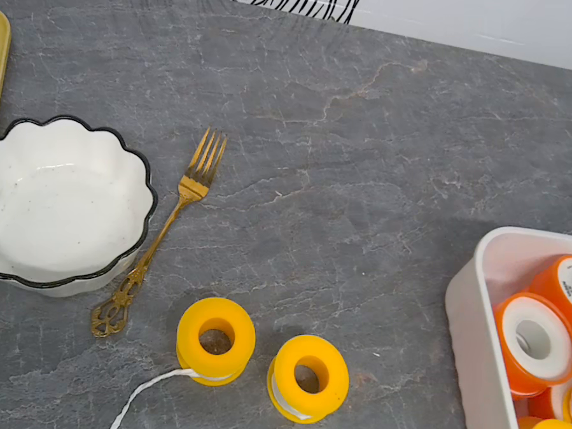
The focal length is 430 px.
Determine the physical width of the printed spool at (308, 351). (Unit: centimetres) Approximately 5.8 centimetres
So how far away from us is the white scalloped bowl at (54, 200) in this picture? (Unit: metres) Approximately 0.350 metres
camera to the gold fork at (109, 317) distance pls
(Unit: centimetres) Approximately 32.5 centimetres
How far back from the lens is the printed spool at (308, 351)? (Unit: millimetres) Approximately 323 millimetres
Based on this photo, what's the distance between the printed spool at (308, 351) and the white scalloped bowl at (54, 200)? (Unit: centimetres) Approximately 23.5 centimetres
